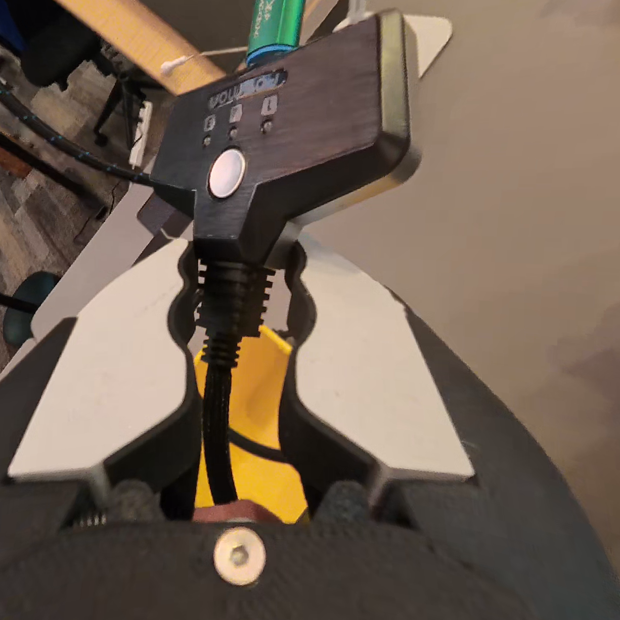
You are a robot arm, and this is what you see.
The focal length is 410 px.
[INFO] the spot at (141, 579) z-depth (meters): 0.047
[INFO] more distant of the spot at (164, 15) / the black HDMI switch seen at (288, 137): spot at (164, 15)
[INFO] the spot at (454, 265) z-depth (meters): 0.402
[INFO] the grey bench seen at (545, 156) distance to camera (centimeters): 39.9
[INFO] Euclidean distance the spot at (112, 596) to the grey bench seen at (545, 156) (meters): 0.457
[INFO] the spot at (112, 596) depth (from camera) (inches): 1.8
